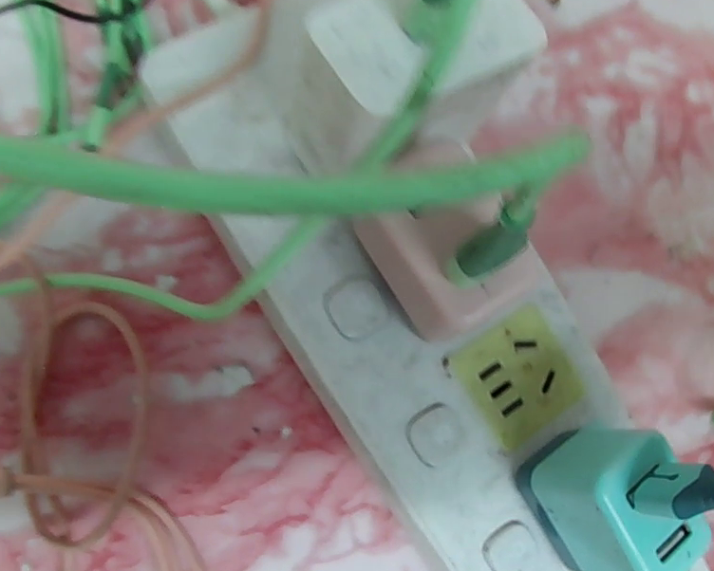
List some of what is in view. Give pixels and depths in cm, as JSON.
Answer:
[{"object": "white power strip", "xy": [376, 381], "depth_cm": 17.4}, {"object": "white plug", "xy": [367, 49], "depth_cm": 13.3}, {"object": "teal plug", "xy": [615, 503], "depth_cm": 13.6}, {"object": "pink plug", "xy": [433, 255], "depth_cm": 14.6}]

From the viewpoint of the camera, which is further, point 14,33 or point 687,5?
point 687,5

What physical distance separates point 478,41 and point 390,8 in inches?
0.84

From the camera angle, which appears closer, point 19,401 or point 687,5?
point 19,401

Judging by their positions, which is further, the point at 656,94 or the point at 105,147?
the point at 656,94

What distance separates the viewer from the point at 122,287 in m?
0.193

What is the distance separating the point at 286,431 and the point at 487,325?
70mm

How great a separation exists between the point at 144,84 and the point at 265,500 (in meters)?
0.134

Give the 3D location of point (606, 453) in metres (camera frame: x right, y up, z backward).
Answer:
(0.061, -0.041, -0.146)

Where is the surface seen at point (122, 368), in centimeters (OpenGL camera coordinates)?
(-7.3, -2.5, -19.0)

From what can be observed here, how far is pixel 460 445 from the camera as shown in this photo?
17.4 cm

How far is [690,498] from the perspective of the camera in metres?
0.116

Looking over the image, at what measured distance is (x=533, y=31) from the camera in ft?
0.468

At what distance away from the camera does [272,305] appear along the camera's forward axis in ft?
0.581

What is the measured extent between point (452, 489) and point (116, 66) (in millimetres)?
174

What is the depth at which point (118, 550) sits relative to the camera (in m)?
0.177

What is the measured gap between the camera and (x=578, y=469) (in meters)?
0.150

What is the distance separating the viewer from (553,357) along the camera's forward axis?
0.187 metres
